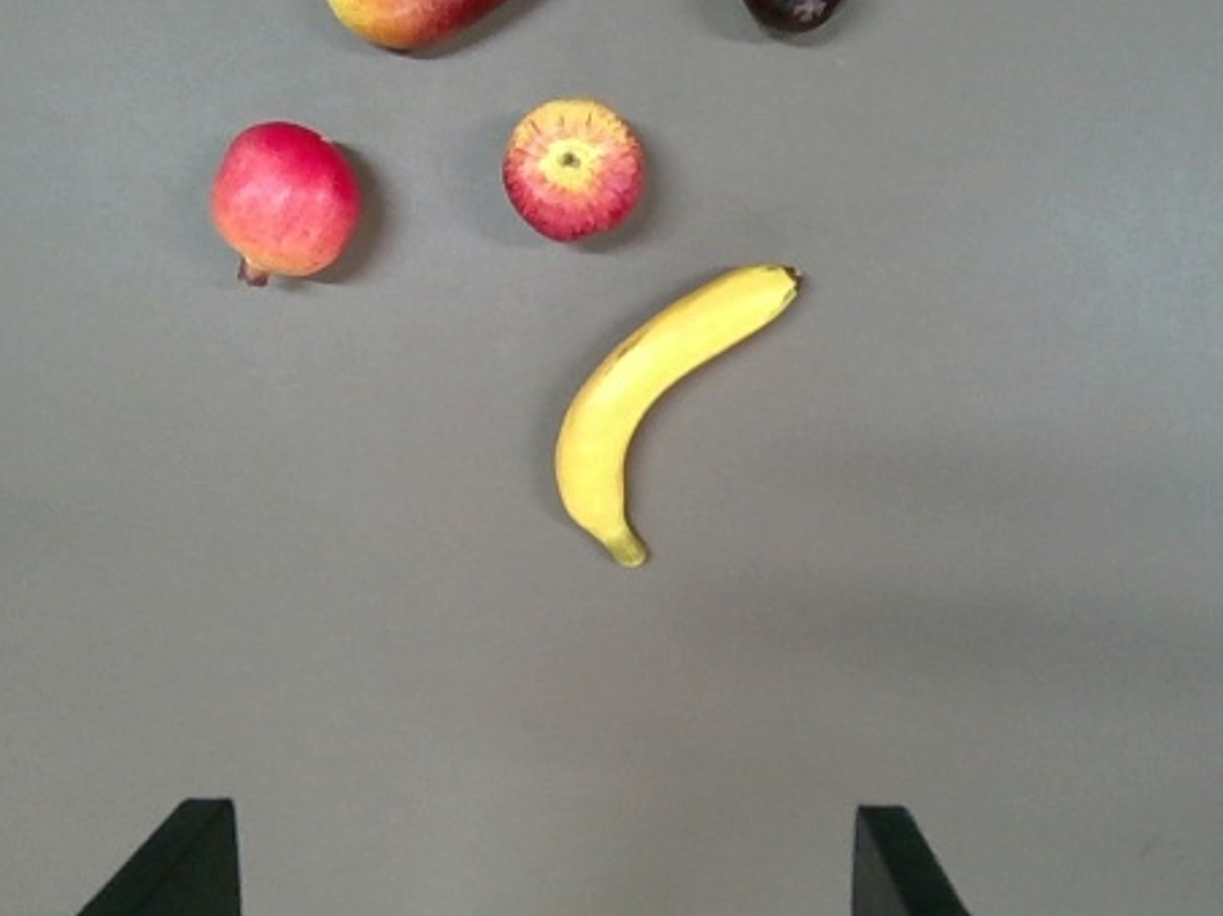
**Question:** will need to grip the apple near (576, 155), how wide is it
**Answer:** 6.9 cm

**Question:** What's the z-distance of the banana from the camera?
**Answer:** 56.7 cm

